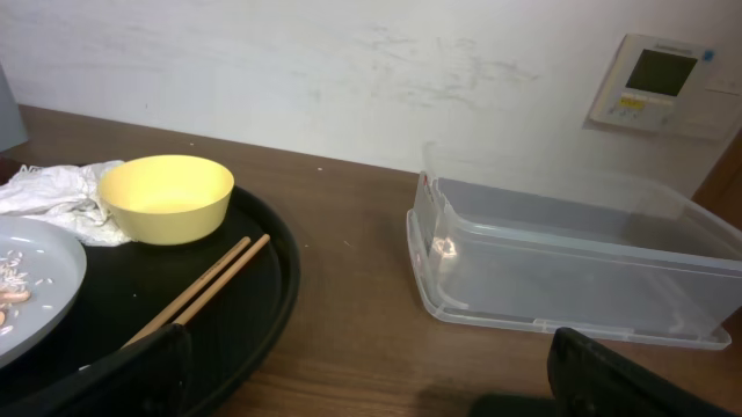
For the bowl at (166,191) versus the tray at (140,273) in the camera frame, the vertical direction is up.
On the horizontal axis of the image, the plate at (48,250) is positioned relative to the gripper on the left.
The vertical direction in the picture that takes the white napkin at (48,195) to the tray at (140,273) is down.
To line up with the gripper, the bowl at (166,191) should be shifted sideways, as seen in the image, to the right.
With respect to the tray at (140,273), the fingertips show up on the right side of the frame.
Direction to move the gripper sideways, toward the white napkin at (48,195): left.
